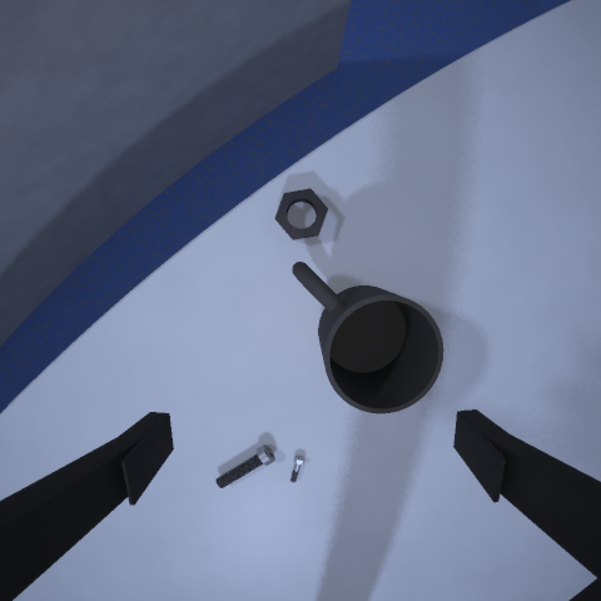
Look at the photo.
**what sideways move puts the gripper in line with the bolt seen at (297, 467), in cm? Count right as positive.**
-1.2

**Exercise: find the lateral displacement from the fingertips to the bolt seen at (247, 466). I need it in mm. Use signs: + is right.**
-50

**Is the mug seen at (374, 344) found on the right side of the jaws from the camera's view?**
yep

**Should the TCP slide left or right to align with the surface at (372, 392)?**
right

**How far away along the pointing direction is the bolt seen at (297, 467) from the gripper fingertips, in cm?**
17.5

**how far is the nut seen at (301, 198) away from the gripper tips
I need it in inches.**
7.5

